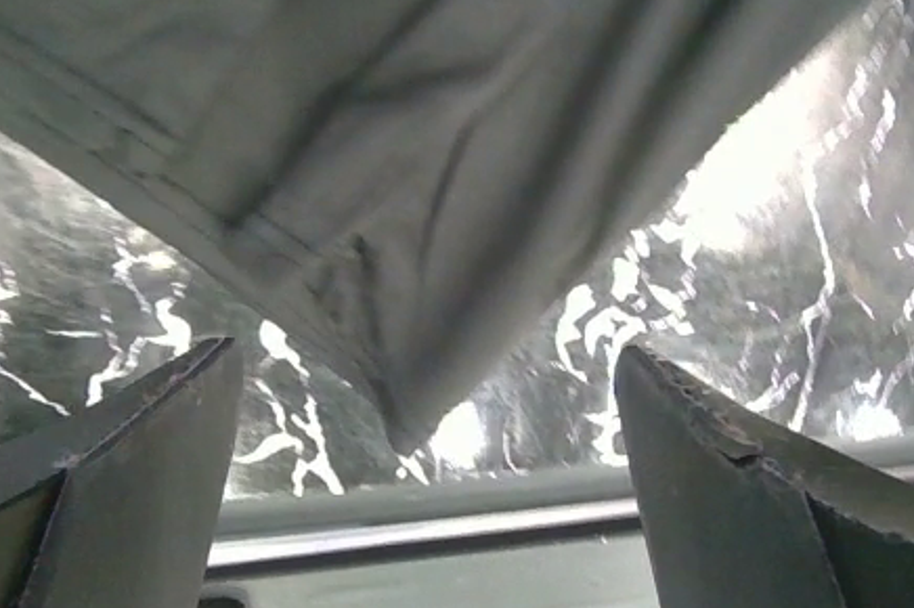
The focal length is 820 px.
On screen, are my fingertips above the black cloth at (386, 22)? No.
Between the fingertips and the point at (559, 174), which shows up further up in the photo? The point at (559, 174).
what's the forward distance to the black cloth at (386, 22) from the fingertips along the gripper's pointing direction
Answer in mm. 125 millimeters.
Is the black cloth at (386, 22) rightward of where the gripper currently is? No
